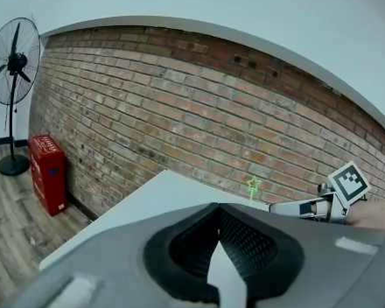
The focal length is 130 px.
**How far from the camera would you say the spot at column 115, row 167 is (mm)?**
784 millimeters

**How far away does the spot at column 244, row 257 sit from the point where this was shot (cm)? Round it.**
7 centimeters

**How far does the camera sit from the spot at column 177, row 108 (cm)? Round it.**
62 centimeters

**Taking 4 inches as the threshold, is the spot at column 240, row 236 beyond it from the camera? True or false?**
False

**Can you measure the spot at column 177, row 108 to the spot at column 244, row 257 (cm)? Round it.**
63 centimeters

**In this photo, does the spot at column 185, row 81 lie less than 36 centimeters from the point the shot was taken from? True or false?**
False

